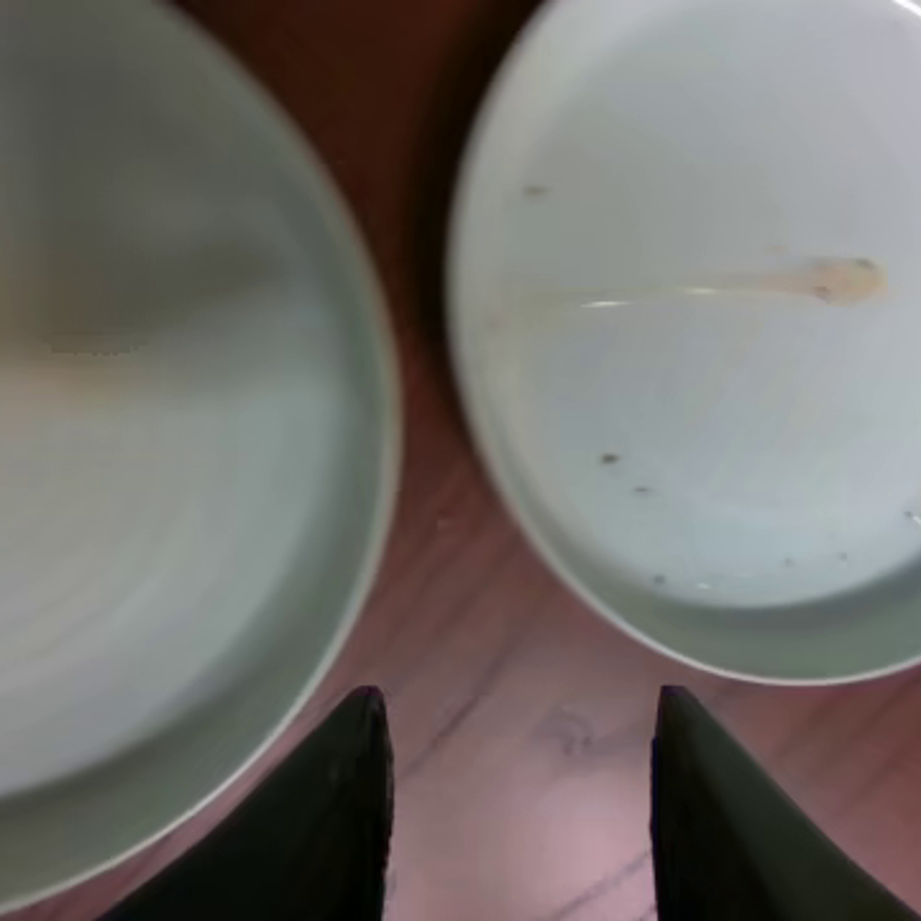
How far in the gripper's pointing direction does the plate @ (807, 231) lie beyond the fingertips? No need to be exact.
0.14 m
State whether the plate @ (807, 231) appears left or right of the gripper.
Right
